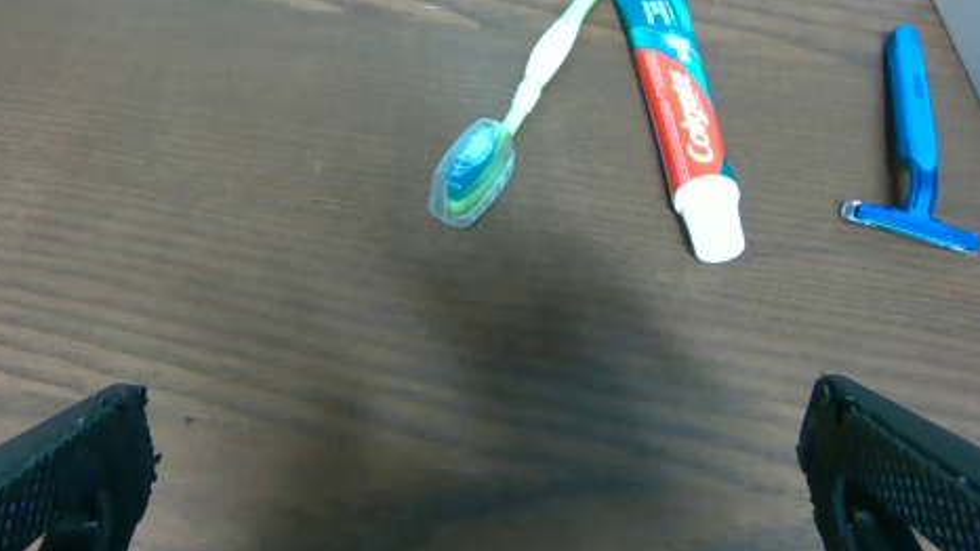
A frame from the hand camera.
measured fingertip distance to the blue Gillette razor (centimetres):
20.9
the toothbrush located at (474, 171) depth along approach from fingertips (centimetres):
14.0
